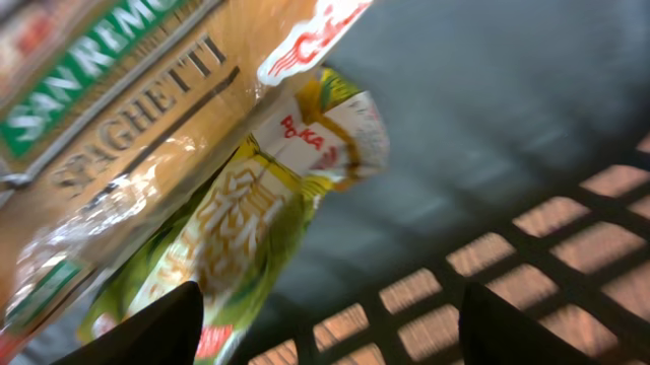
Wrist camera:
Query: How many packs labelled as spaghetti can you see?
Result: Just one
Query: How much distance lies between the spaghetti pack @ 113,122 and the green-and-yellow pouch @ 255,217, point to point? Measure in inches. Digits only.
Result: 1.7
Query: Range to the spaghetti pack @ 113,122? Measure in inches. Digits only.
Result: 3.3
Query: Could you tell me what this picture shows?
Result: A close-up, partly blurry view of two packaged food items lying on a grey surface beside a dark grid-like structure, with dark gripper tips at the bottom edge.
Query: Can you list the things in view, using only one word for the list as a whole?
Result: Groceries
